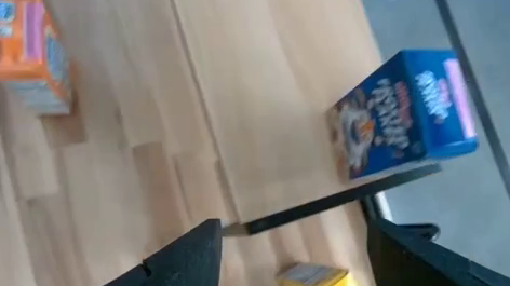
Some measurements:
Q1. Looking at the picture, what's the actual width of the small blue cardboard cereal box near (400, 119), in cm? Reply in plain English.
A1. Measured across, the small blue cardboard cereal box near (400, 119) comes to 7.3 cm.

Q2. Distance from the small blue cardboard cereal box near (400, 119) to the orange box near (27, 63), in cm? Reply in plain English.
A2. The small blue cardboard cereal box near (400, 119) lies at a distance from the orange box near (27, 63) of about 30.9 cm.

Q3. Which is nearer to the camera, would you say: the small blue cardboard cereal box near (400, 119) or the orange box near (27, 63)? Reply in plain English.
A3. Between the small blue cardboard cereal box near (400, 119) and the orange box near (27, 63), the lens is nearest to the small blue cardboard cereal box.

